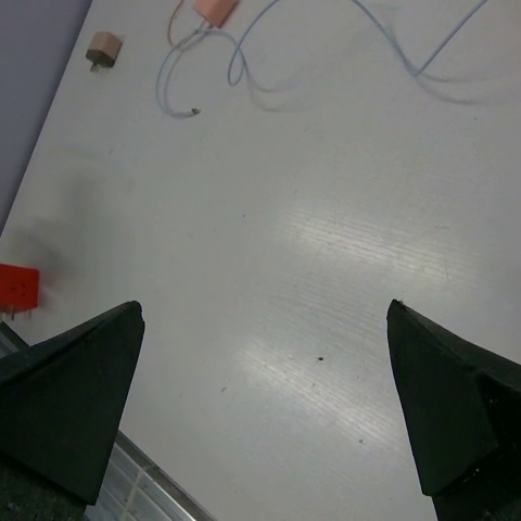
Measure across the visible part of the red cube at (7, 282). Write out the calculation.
Physical size ≈ 6.7 cm
Edge pixels: (6, 311), (9, 265)
Apparent size = √((9 - 6)² + (311 - 265)²) = 46 px
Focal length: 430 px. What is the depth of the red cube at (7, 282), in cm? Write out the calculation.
Depth = focal length × physical size / apparent size = 430 × 6.7 / 46 = 62.6 cm
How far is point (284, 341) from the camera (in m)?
0.400
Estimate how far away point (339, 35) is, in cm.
43.9
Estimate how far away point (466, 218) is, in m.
0.337
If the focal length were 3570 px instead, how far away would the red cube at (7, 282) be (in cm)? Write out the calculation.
Depth = focal length × physical size / apparent size = 3570 × 6.7 / 46 = 520.0 cm
